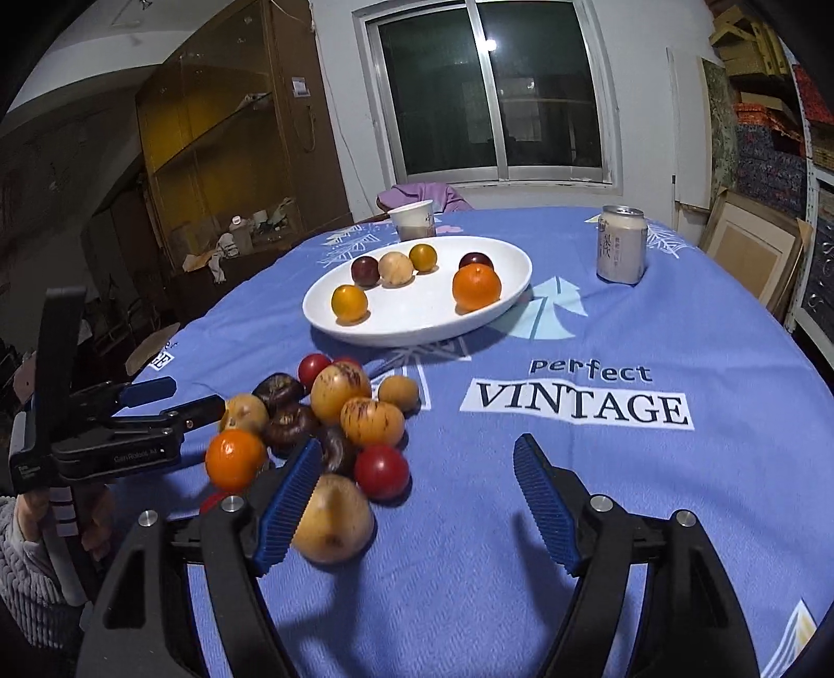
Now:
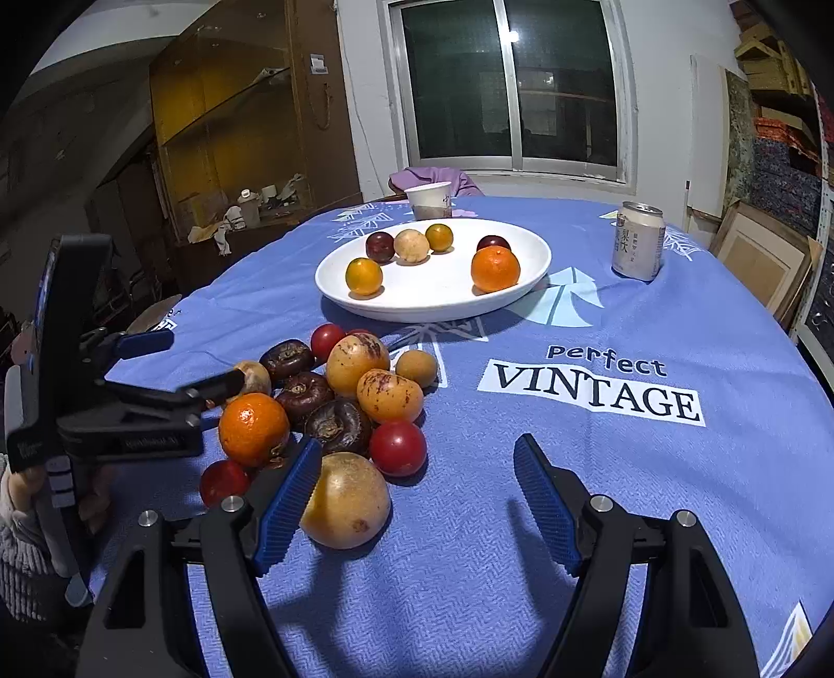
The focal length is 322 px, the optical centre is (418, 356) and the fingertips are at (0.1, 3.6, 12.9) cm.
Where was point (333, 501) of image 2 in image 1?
[322, 519]
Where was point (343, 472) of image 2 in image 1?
[330, 493]
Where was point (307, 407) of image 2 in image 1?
[295, 436]
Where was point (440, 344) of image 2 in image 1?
[424, 366]
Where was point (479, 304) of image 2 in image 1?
[462, 323]
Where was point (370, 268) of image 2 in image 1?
[354, 294]
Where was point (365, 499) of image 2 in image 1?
[350, 519]
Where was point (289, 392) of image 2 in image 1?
[277, 424]
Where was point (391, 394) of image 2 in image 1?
[370, 419]
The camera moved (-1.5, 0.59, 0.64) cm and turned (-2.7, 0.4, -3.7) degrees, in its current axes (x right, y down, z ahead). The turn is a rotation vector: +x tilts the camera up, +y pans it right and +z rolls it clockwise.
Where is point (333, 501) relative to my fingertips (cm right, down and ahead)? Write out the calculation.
Match in image 1: (322, 519)
Lens distortion: too large to triangulate
Depth ~ 12.2 cm
Right of the camera ~ -3.6 cm
Down from the camera ~ 6.1 cm
From the fingertips = (right, down, depth) - fingertips = (-3.6, 6.1, 12.2) - (0.1, 3.6, 12.9) = (-3.7, 2.5, -0.7) cm
If I closed now, would that point be between the fingertips? no
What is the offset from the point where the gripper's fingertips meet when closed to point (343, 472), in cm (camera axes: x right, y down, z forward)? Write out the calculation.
Match in image 1: (330, 493)
Lens distortion: too large to triangulate
Depth ~ 12.9 cm
Right of the camera ~ -3.2 cm
Down from the camera ~ 5.0 cm
From the fingertips = (right, down, depth) - fingertips = (-3.2, 5.0, 12.9) - (0.1, 3.6, 12.9) = (-3.3, 1.4, 0.0) cm
If I closed now, would that point be between the fingertips? maybe
